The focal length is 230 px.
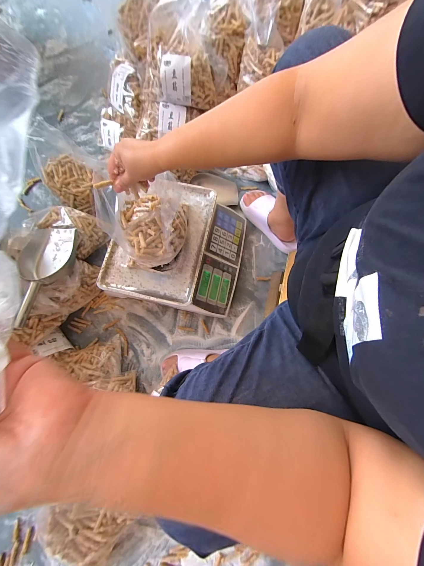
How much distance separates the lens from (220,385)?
0.255m

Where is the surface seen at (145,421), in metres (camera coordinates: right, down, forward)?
(-0.043, 0.090, 0.145)

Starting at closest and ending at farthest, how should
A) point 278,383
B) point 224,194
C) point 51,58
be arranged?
point 278,383 → point 224,194 → point 51,58

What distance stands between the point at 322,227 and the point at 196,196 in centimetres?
36.1

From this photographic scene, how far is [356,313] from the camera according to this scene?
0.195 metres

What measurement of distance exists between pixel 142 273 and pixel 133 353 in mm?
232

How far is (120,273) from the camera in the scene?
58.0 centimetres

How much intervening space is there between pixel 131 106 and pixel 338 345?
0.810 metres

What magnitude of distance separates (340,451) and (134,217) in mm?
517

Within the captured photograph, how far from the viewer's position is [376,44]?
7.62 inches

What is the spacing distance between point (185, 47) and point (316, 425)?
0.820m

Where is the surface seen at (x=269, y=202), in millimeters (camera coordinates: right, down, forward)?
(175, -237, 704)

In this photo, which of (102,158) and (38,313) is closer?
(38,313)

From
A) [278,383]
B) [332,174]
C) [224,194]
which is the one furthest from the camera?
[224,194]

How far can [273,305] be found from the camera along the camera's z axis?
2.112 ft

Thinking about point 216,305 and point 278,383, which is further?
point 216,305

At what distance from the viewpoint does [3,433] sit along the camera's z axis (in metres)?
0.129

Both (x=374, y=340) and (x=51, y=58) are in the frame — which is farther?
(x=51, y=58)

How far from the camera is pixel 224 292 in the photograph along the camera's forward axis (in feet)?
2.106

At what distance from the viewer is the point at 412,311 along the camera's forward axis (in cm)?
14.5

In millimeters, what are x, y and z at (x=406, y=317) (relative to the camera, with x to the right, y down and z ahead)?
(125, 23, 148)

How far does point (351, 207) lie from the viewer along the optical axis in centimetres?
37.2

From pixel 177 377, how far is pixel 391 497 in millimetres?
227
